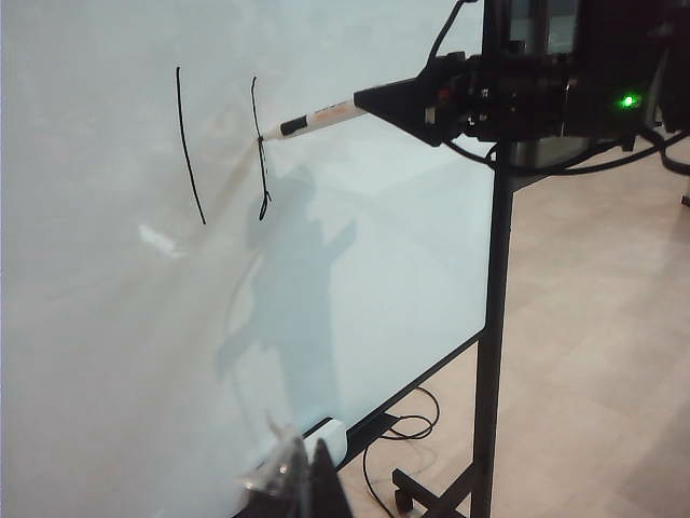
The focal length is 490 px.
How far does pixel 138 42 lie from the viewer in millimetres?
367

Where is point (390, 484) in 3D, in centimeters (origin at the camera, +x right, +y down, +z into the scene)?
(10.4, 63.6, 139.6)

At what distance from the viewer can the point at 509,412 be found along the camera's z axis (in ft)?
5.301

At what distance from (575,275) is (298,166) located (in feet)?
7.366

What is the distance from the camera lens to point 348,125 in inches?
21.05

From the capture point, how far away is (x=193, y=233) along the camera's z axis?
0.437 m

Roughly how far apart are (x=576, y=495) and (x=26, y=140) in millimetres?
1460

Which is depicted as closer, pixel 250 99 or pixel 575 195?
pixel 250 99

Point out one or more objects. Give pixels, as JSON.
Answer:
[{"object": "coiled cable", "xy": [404, 416]}]

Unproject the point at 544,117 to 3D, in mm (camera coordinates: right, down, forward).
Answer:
(129, -97, 333)

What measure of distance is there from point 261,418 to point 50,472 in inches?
8.27

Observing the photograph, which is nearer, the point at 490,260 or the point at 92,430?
the point at 92,430

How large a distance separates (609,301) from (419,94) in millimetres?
2152

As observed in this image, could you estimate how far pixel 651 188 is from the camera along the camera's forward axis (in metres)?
3.479

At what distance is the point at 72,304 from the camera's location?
381mm

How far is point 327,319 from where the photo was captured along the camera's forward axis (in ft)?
1.932

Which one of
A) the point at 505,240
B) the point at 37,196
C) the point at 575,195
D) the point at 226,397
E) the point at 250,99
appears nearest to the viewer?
the point at 37,196

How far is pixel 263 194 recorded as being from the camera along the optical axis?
18.85 inches
